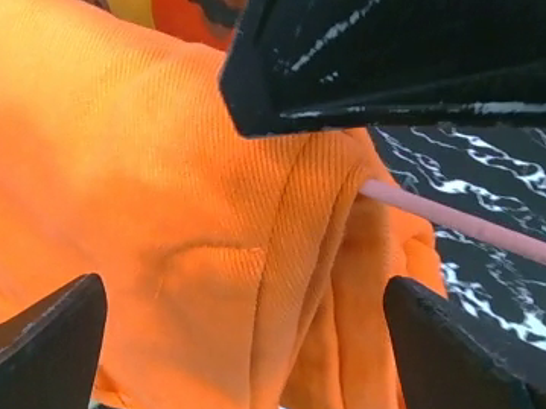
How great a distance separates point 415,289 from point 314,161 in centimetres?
3.9

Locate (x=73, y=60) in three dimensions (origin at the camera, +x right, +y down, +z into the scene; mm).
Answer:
(-54, -39, 158)

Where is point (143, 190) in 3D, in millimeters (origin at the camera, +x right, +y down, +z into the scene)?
(-32, -3, 147)

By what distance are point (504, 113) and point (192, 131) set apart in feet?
0.265

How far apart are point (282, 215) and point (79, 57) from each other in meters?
0.073

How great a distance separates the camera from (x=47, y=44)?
0.534 feet

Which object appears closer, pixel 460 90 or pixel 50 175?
pixel 460 90

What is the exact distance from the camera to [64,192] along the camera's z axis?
6.49 inches

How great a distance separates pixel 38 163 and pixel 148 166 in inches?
1.73

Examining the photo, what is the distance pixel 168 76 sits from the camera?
0.478 ft

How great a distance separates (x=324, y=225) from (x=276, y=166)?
0.055ft

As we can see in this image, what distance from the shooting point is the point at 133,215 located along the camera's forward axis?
0.501 feet

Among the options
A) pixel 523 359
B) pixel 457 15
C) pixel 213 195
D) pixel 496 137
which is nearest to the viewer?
pixel 457 15

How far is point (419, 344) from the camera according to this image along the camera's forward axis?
127 mm

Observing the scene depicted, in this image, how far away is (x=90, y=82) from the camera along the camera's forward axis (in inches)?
6.10

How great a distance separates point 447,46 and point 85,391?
0.347ft

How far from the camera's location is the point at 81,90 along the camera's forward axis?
15.6 centimetres

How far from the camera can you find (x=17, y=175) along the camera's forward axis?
0.178 meters

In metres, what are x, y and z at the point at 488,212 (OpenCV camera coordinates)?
(0.200, 0.007, 0.555)

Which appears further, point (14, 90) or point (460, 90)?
point (14, 90)

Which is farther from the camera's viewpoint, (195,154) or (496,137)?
(496,137)

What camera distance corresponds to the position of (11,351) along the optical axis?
94 mm

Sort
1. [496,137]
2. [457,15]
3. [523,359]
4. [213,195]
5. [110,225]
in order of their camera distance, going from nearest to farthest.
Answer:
1. [457,15]
2. [523,359]
3. [213,195]
4. [110,225]
5. [496,137]
